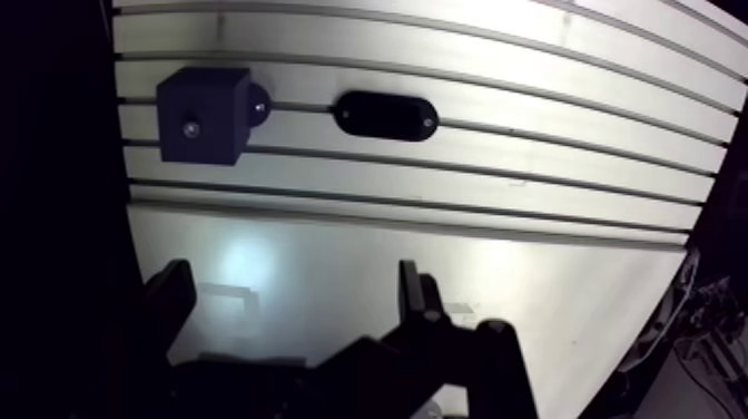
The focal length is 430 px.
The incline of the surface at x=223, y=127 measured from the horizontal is 3°.
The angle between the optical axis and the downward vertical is 29°.
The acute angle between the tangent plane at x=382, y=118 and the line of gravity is 79°.
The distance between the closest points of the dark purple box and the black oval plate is 81mm.
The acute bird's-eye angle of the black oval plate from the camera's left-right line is 6°.
